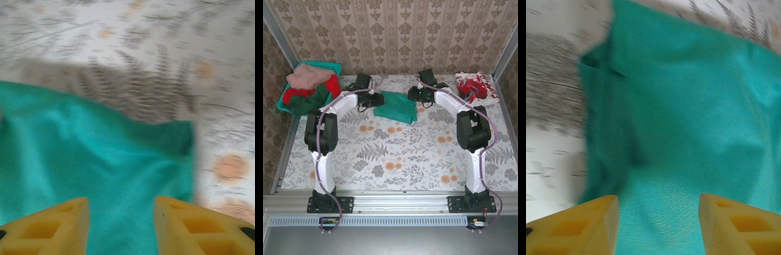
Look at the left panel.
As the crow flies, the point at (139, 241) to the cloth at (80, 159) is 77 mm.
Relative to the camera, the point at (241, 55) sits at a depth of 164 mm.
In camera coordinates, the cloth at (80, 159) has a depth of 167 mm.
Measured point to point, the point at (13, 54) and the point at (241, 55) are 258 mm apart.
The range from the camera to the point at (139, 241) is 157 mm.
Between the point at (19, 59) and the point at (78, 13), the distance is 95 mm.
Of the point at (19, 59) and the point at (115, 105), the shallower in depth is the point at (115, 105).
